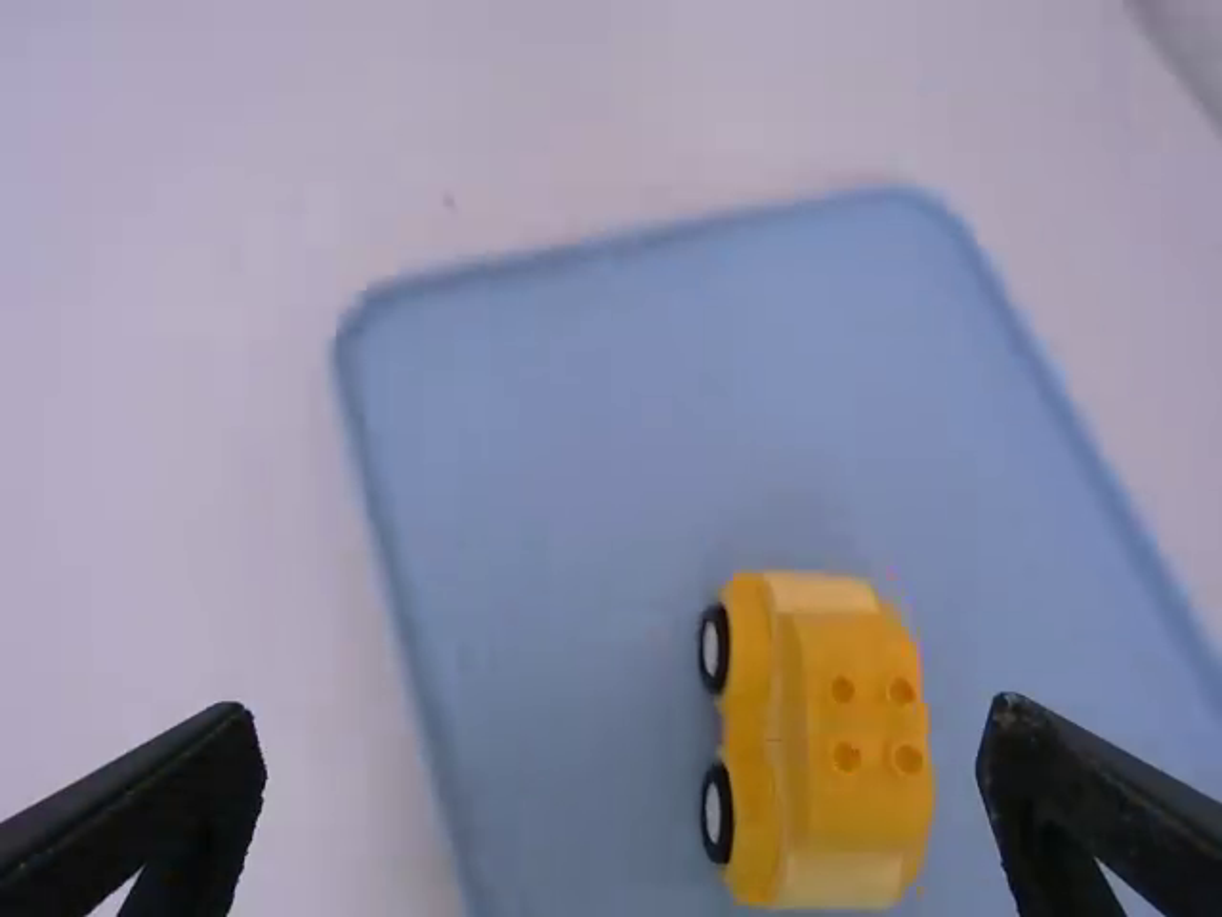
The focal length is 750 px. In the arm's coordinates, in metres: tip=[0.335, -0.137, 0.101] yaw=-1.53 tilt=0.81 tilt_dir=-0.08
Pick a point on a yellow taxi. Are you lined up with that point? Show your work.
Yellow taxi: at (831, 763)
Where the gripper would land if lowered vertically: (562, 741)
Error right in the picture ≈ 0.060 m
Error up in the picture ≈ -0.005 m
Picture right, in the arm's axes = (cos(yaw), sin(yaw)) = (cos(-1.53), sin(-1.53)) = (0.041, -0.999)
Picture up, in the arm's axes = (-sin(yaw), cos(yaw)) = (0.999, 0.041)
Move = error right × picture right + error up × picture up = 0.060 × (0.041, -0.999) + (-0.005) × (0.999, 0.041) = (-0.003, -0.060) m
New position = tip + move = (0.335, -0.137) + (-0.003, -0.060) = (0.332, -0.197) m
Length of the move = √((-0.003)² + (-0.060)²) = 0.060 m
Lined up (within 0.02 m)? 0.060 ≥ 0.02, so no
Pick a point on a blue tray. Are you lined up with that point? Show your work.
Blue tray: at (573, 478)
Where the gripper would land if lowered vertically: (562, 741)
Error right in the picture ≈ 0.002 m
Error up in the picture ≈ 0.084 m
Picture right, in the arm's axes = (cos(yaw), sin(yaw)) = (cos(-1.53), sin(-1.53)) = (0.041, -0.999)
Picture up, in the arm's axes = (-sin(yaw), cos(yaw)) = (0.999, 0.041)
Move = error right × picture right + error up × picture up = 0.002 × (0.041, -0.999) + 0.084 × (0.999, 0.041) = (0.084, 0.001) m
New position = tip + move = (0.335, -0.137) + (0.084, 0.001) = (0.419, -0.136) m
Length of the move = √(0.084² + 0.001²) = 0.084 m
Lined up (within 0.02 m)? 0.084 ≥ 0.02, so no
